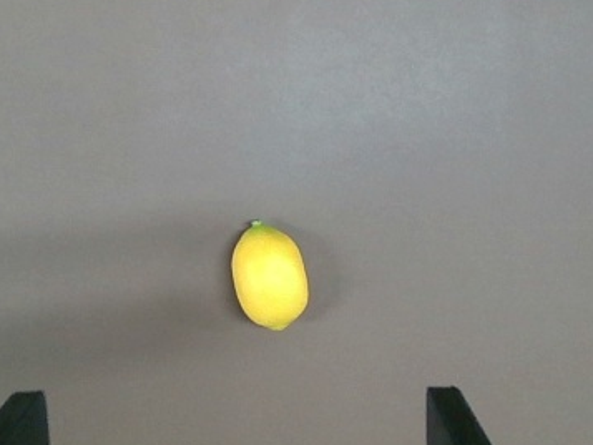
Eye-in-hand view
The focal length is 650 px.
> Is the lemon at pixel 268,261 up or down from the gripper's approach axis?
Down
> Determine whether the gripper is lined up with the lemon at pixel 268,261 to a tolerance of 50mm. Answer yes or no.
No
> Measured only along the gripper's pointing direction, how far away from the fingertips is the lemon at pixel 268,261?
358mm
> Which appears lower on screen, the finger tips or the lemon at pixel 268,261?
The finger tips
